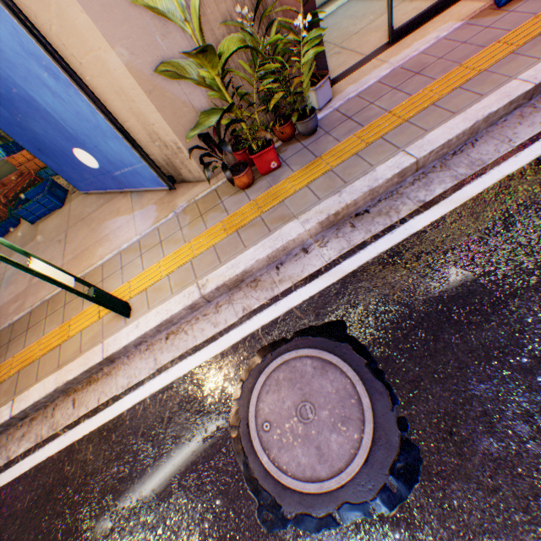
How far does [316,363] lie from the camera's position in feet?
7.92

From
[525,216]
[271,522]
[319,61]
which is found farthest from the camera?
[319,61]

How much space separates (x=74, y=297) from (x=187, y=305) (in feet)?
7.02

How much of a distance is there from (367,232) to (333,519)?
2.42 m

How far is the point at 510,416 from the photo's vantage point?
1.78m

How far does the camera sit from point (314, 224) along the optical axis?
2.96 m

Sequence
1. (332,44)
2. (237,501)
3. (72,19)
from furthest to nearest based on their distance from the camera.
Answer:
(332,44) → (72,19) → (237,501)

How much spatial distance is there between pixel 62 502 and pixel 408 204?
462cm

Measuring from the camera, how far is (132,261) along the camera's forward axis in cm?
388

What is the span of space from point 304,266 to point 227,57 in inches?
90.0

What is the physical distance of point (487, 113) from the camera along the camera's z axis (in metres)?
2.82

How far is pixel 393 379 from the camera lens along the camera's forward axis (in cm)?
213

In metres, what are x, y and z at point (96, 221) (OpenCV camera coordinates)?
(-3.17, -0.90, 4.93)

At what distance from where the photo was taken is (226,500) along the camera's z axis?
2.15 meters

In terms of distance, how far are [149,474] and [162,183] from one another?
3.72m

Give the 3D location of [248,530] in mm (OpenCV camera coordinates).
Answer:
(-166, 1924, 2002)

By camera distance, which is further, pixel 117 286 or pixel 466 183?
pixel 117 286

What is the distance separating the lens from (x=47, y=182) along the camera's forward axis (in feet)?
19.5

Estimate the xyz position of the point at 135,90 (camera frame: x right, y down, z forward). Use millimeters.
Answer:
(-1556, -2073, 3121)

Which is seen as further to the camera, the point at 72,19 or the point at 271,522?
the point at 72,19

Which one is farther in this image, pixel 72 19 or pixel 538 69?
pixel 538 69

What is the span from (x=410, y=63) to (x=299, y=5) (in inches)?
66.1

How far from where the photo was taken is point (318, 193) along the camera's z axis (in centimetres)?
317
